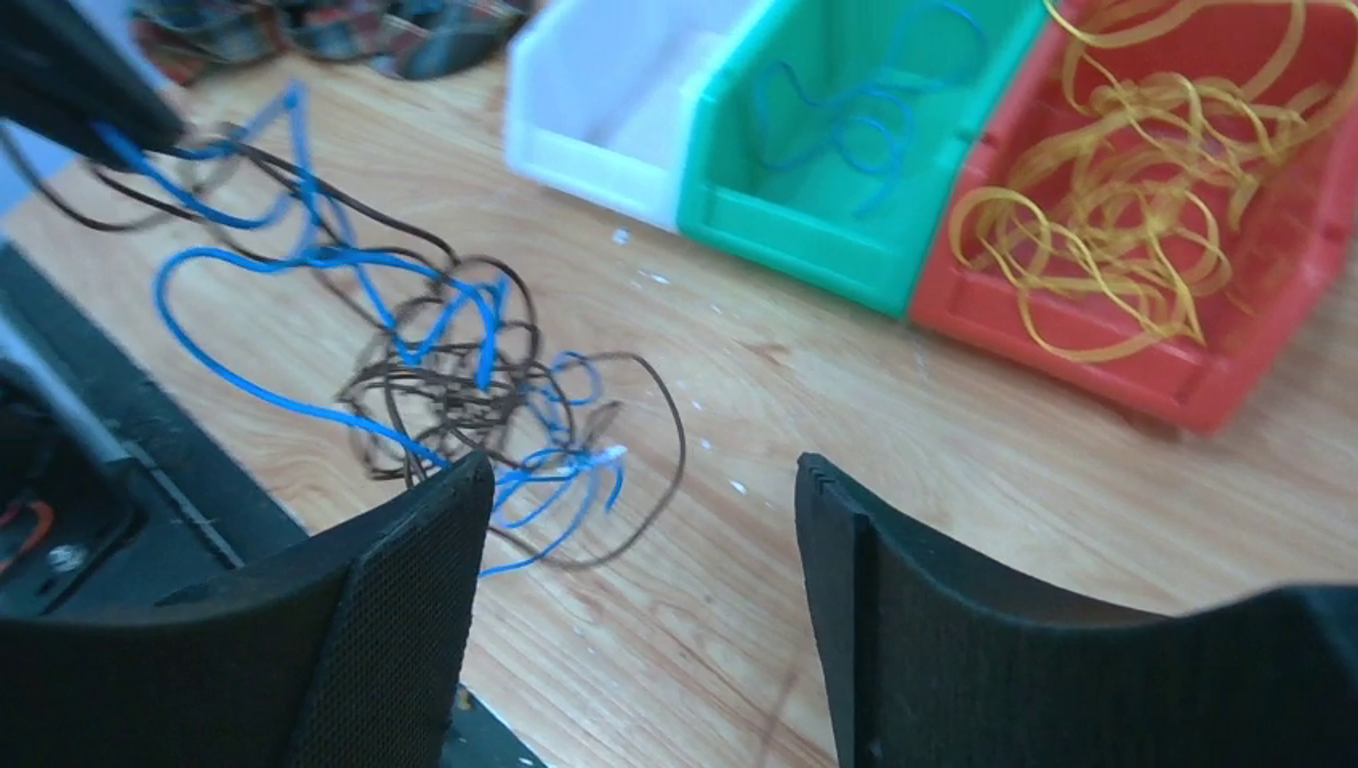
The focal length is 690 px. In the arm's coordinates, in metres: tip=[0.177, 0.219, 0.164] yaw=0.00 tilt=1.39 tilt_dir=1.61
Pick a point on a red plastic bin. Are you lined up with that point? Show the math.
Red plastic bin: pixel (1185, 380)
Where the gripper would land if it went straight down: (738, 613)
Gap right in the image ≈ 0.173 m
Gap up in the image ≈ 0.068 m
Image right, in the arm's axes = (cos(yaw), sin(yaw)) = (cos(0.00), sin(0.00)) = (1.000, 0.000)
Image up, in the arm's axes = (-sin(yaw), cos(yaw)) = (0.000, 1.000)
Move = gap right × image right + gap up × image up = 0.173 × (1.000, 0.000) + 0.068 × (0.000, 1.000) = (0.173, 0.068) m
Goal = tip + move = (0.177, 0.219) + (0.173, 0.068) = (0.350, 0.287) m
Length of the move = √(0.173² + 0.068²) = 0.186 m
Lined up (within 0.02 m)? 0.186 ≥ 0.02, so no
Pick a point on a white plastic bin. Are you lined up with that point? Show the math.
White plastic bin: pixel (615, 60)
Where the gripper would land if it went straight down: (738, 613)
Gap right in the image ≈ -0.058 m
Gap up in the image ≈ 0.326 m
Image right, in the arm's axes = (cos(yaw), sin(yaw)) = (cos(0.00), sin(0.00)) = (1.000, 0.000)
Image up, in the arm's axes = (-sin(yaw), cos(yaw)) = (0.000, 1.000)
Move = gap right × image right + gap up × image up = -0.058 × (1.000, 0.000) + 0.326 × (0.000, 1.000) = (-0.058, 0.326) m
Goal = tip + move = (0.177, 0.219) + (-0.058, 0.326) = (0.119, 0.545) m
Length of the move = √((-0.058)² + 0.326²) = 0.331 m
Lined up (within 0.02 m)? 0.331 ≥ 0.02, so no
